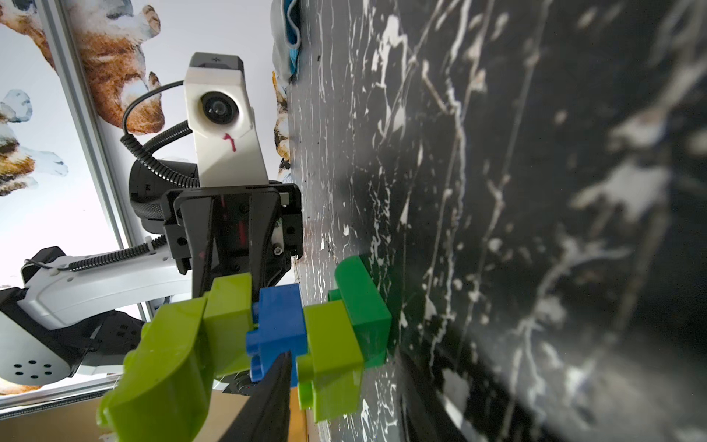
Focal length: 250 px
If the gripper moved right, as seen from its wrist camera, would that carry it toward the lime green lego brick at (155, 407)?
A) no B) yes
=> A)
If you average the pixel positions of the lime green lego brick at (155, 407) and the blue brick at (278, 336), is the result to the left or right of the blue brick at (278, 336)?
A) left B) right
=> A)
